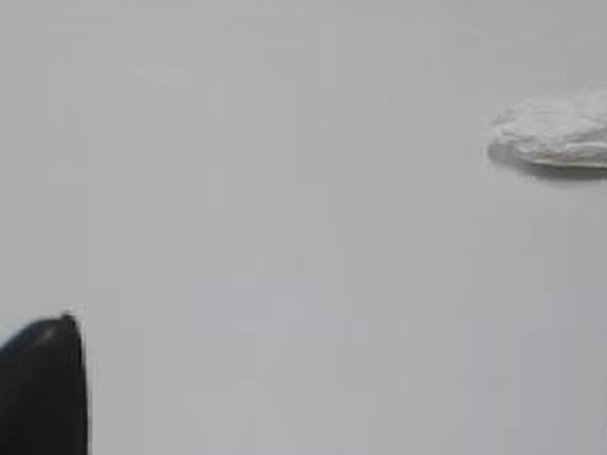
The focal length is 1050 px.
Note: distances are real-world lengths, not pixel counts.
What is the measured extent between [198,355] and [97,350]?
1.46 inches

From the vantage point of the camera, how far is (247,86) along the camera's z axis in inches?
18.97

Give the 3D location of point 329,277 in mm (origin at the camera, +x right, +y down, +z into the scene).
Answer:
(10, 20, 420)

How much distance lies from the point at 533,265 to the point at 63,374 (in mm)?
336

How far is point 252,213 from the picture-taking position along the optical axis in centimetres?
43.8

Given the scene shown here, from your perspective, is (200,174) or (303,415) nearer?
(303,415)

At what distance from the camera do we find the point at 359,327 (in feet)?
1.336

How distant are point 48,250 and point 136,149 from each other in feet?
0.200

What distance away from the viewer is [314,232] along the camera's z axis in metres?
0.433

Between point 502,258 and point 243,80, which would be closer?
point 502,258

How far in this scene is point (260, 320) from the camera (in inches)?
16.06

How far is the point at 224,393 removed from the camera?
389 mm

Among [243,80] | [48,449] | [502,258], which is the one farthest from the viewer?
[243,80]

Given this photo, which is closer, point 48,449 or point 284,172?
point 48,449

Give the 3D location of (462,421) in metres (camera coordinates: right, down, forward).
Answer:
(0.057, 0.069, 0.385)

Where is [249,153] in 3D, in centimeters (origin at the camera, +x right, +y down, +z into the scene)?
(-2.3, -3.2, 45.8)

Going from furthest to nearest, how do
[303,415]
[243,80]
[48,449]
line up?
[243,80], [303,415], [48,449]

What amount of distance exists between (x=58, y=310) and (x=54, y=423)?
306mm

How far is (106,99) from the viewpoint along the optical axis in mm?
475

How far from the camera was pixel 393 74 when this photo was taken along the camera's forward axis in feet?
1.605

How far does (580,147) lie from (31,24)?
0.263m

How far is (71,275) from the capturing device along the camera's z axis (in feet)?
1.370

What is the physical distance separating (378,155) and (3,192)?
0.159 meters
